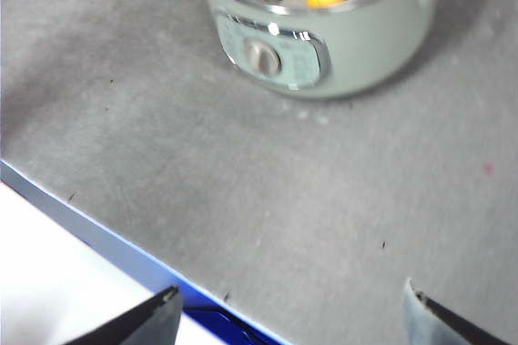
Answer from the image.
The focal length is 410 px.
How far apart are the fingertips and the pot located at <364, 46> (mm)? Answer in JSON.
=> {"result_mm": 310}
